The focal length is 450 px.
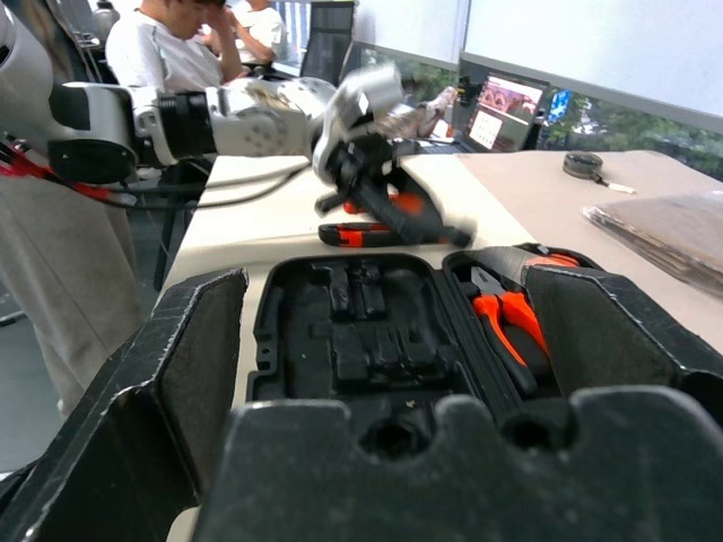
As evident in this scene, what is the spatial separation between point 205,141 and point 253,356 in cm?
19.1

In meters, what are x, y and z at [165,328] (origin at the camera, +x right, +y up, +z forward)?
(-0.028, -0.009, 0.065)

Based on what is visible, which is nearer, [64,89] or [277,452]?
[277,452]

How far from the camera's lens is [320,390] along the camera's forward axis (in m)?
0.28

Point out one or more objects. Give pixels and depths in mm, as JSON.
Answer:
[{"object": "person", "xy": [171, 46], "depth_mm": 1247}]

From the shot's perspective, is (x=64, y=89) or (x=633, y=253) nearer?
(x=64, y=89)

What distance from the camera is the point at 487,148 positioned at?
3.578ft

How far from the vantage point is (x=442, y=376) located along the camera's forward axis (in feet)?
0.93

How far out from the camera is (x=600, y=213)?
515mm

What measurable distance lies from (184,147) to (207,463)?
1.180 feet

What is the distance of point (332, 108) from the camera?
35.9 centimetres

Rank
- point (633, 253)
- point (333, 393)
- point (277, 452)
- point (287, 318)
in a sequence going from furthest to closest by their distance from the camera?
point (633, 253) > point (287, 318) > point (333, 393) > point (277, 452)

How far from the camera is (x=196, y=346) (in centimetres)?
6.8

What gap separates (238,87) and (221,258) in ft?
0.51

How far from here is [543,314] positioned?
0.10 meters

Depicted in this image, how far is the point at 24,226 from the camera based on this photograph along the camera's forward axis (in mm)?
693

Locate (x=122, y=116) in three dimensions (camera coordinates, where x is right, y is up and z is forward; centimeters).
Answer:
(-18.2, 11.6, 34.5)

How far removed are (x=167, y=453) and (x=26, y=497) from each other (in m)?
0.02
